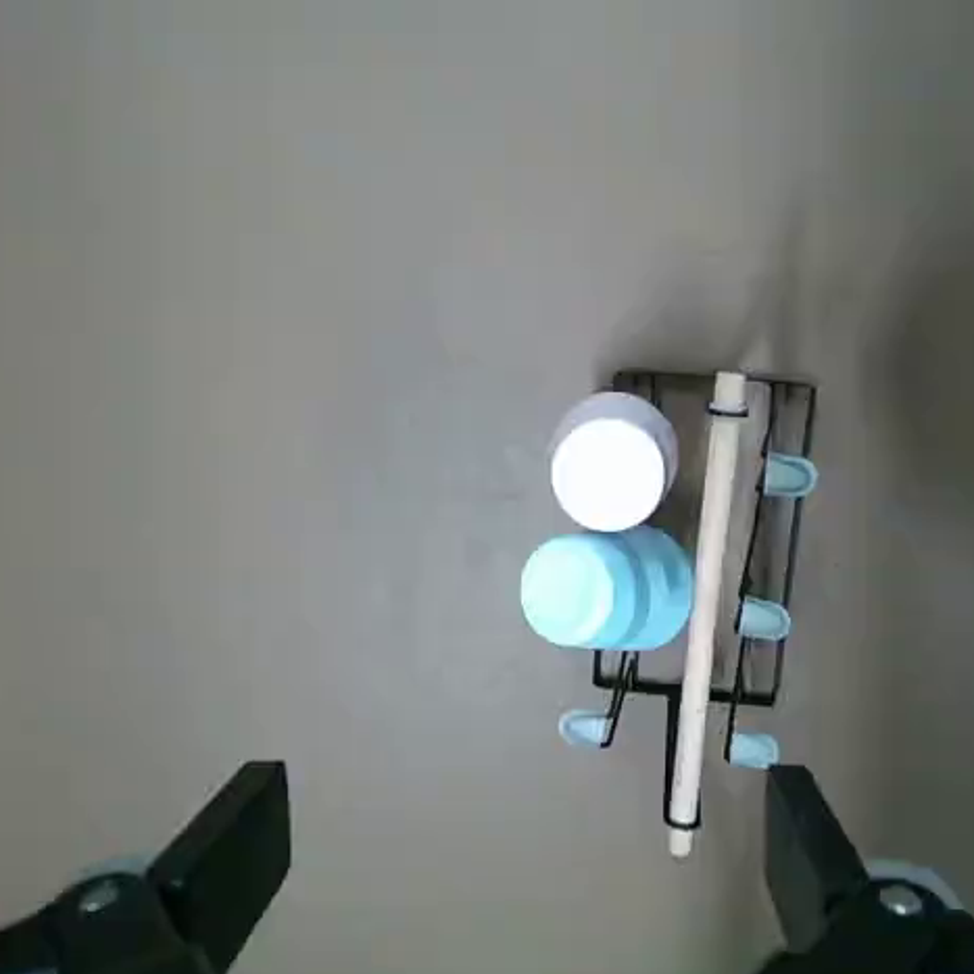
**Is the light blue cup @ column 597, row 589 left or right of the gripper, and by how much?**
Right: 15 millimetres

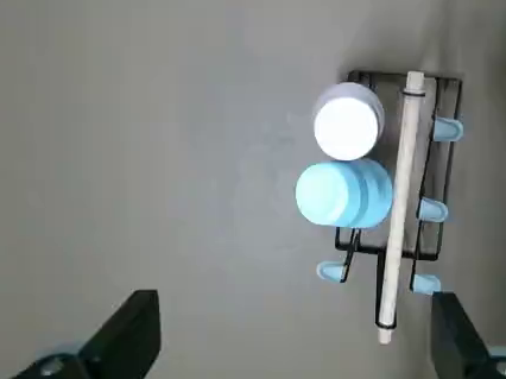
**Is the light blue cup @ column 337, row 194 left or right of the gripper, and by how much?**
Right: 17 millimetres

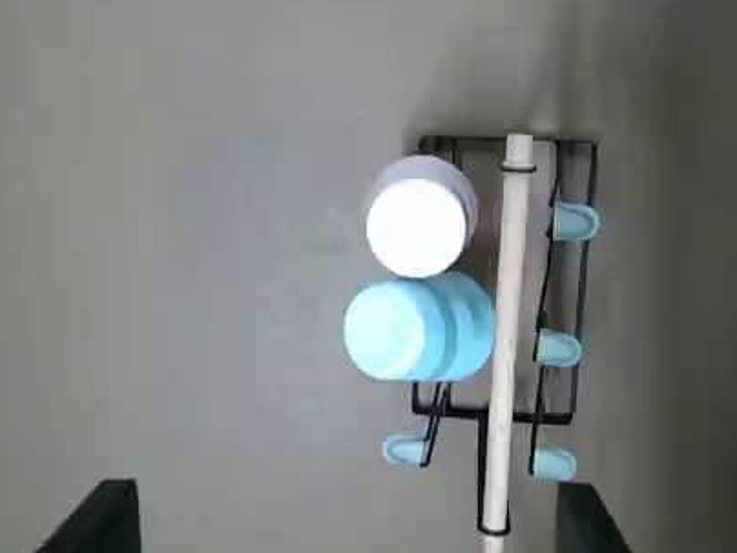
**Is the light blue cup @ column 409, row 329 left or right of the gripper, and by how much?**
Right: 15 millimetres

